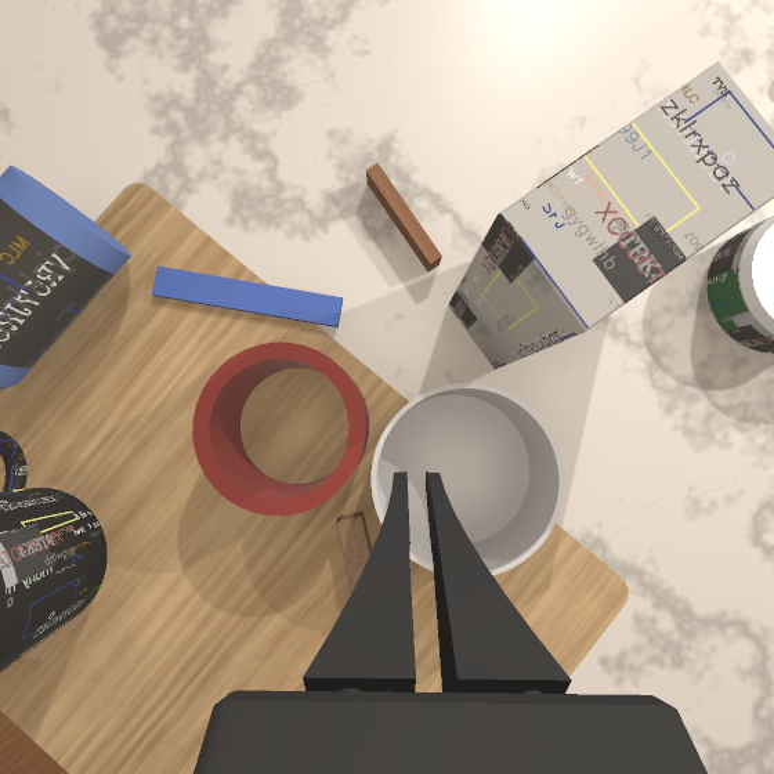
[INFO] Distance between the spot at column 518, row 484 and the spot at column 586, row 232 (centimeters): 16.6 cm
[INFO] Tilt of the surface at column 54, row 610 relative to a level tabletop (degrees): 87°
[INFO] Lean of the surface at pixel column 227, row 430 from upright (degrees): 0°
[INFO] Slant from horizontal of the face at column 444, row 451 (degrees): 0°
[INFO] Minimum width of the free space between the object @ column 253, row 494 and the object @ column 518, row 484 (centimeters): 0.7 cm
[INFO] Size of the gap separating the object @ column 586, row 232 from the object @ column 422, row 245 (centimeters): 2.6 cm
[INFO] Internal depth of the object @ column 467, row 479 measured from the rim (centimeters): 4.3 cm
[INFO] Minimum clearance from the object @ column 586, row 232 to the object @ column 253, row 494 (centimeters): 8.0 cm
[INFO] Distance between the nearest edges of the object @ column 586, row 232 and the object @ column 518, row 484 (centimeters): 1.8 cm
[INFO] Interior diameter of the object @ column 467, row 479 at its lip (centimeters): 9.8 cm
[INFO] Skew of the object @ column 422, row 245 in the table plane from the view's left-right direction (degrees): 56°
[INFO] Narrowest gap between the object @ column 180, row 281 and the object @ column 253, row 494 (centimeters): 2.1 cm
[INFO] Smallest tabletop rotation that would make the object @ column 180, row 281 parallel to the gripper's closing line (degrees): 10°
